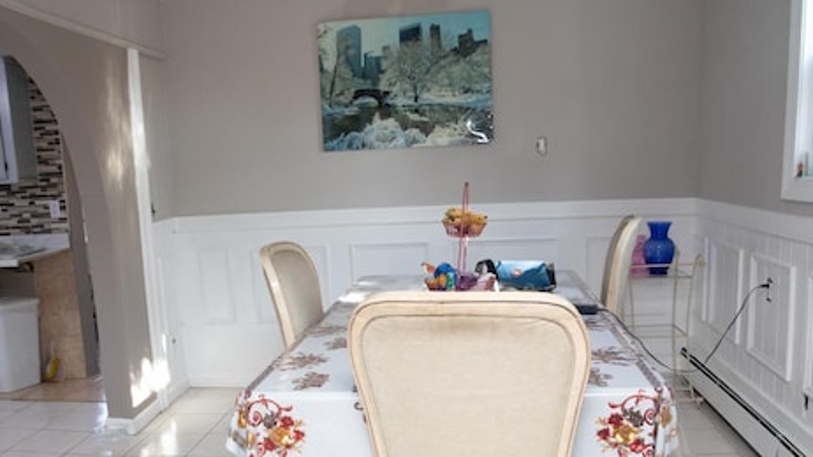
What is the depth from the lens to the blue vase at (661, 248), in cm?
382.2
